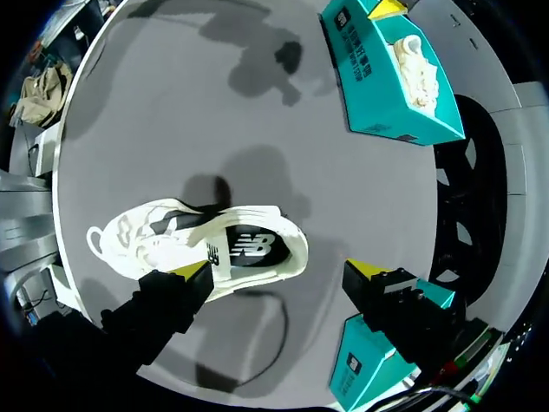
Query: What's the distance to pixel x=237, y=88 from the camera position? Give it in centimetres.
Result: ~25.3 cm.
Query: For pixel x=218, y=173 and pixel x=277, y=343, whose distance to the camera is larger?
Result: Pixel x=277, y=343.
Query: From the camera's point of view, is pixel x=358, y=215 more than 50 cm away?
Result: No.
